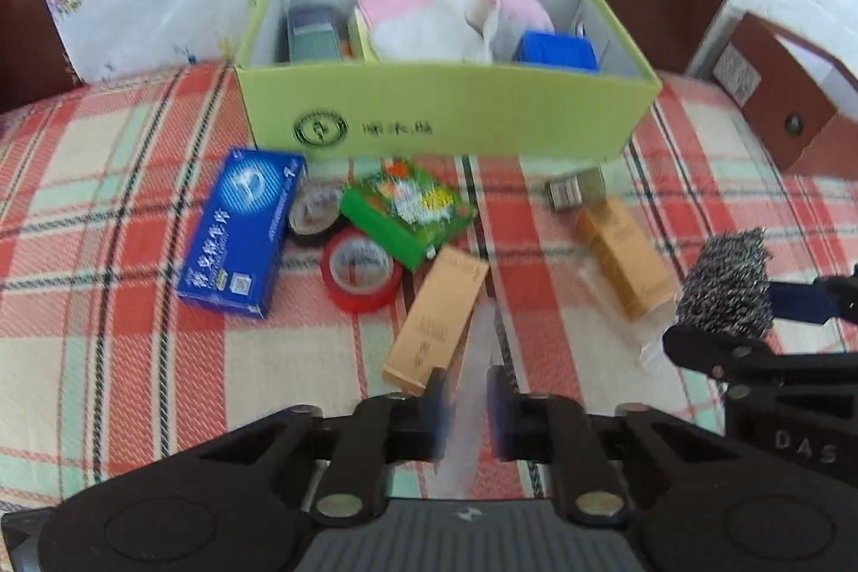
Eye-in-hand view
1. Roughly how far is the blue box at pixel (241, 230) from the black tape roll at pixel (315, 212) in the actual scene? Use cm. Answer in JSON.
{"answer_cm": 4.7}
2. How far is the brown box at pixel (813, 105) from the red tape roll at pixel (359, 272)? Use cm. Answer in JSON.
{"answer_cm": 47.0}
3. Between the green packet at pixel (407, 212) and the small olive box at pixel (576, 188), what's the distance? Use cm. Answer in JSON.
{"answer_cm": 11.4}
